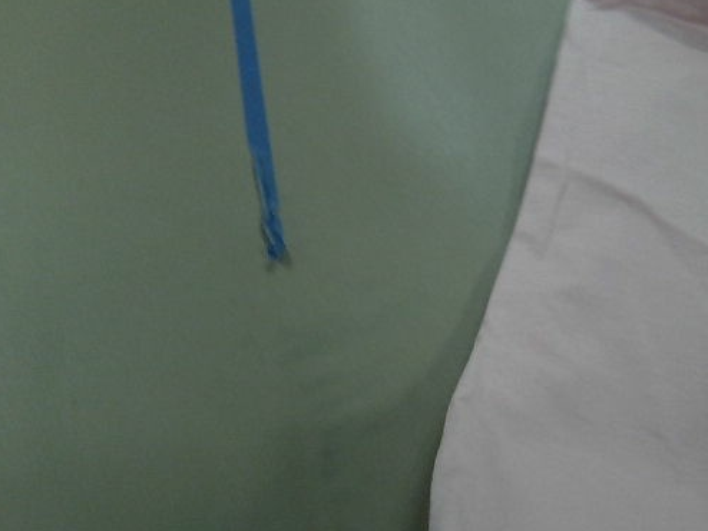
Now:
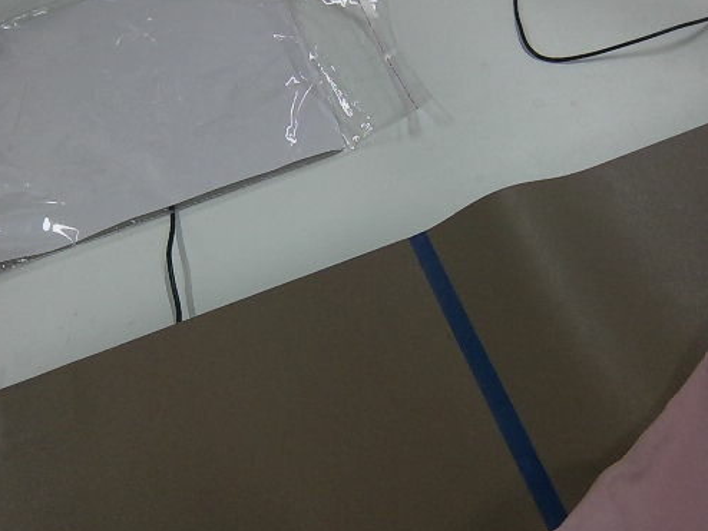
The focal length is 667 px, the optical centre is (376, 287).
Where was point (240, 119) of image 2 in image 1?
out of view
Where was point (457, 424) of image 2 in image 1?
[204, 17]
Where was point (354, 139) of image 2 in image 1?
out of view
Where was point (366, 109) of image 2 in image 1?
out of view
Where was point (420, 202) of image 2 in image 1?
out of view
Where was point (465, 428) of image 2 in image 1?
[208, 20]
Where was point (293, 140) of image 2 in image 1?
out of view
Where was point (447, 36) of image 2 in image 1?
out of view
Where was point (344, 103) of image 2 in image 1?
out of view
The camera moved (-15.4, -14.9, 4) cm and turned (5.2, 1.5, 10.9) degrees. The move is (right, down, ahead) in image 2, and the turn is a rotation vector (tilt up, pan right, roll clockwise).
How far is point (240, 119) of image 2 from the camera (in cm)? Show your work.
Same point in image 1: out of view, so can't triangulate
Depth by eye ~ 55.7 cm
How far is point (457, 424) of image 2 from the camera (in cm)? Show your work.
Same point in image 1: (204, 17)
Lens distortion: small
Without the rotation = (204, 17) rotated by (-5.2, -1.5, -10.9) degrees = (149, 121)
Disparity in x = 149 - 457 = -308 px
Pixels from centre = 149 - 376 = -227 px
Depth = (focal length * move right - pixels from centre * move ahead) / disparity = (667 * (-15.4) - (-227) * 4) / (-308) = (-10271.8 - (-908)) / (-308) = -9363.8 / (-308) = 30.4 cm
